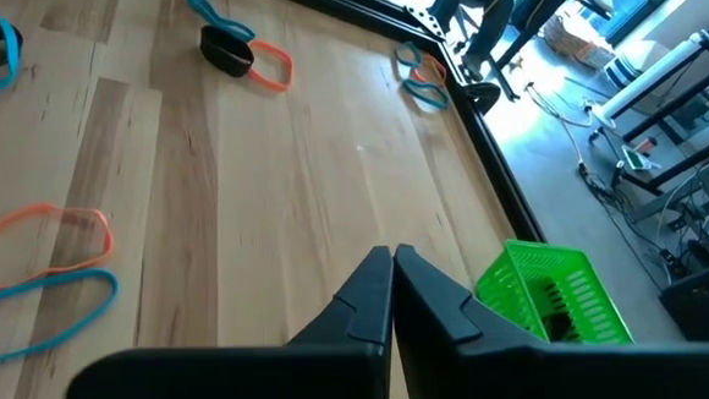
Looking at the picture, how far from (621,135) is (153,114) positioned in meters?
3.869

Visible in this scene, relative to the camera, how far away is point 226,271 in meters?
0.258

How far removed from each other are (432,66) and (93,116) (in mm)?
444

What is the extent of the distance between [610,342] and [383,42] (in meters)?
0.446

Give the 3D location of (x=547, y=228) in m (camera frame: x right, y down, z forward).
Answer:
(1.031, 0.153, 2.108)

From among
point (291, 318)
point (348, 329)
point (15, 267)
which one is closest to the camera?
point (348, 329)

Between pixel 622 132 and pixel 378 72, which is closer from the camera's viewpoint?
pixel 378 72

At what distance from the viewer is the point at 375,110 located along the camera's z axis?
0.447 metres

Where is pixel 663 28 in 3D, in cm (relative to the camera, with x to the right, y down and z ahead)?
(323.7, -178.9, 405.7)

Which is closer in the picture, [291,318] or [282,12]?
[291,318]

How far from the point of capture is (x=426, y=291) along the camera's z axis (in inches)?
2.96

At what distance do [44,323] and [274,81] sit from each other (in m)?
0.274

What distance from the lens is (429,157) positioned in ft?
1.458

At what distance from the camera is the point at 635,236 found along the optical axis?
101.59 inches

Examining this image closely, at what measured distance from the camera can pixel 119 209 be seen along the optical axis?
0.247 metres

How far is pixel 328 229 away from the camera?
0.317 m

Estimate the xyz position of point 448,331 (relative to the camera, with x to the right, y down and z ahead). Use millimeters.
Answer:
(15, 20, 61)

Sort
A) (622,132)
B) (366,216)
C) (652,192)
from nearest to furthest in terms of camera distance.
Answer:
(366,216) < (652,192) < (622,132)

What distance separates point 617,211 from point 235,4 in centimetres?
297.4

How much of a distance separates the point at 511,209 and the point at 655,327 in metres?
2.241

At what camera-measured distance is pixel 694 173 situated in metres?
2.712

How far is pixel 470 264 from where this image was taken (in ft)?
1.222

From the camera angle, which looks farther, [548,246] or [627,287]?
[627,287]
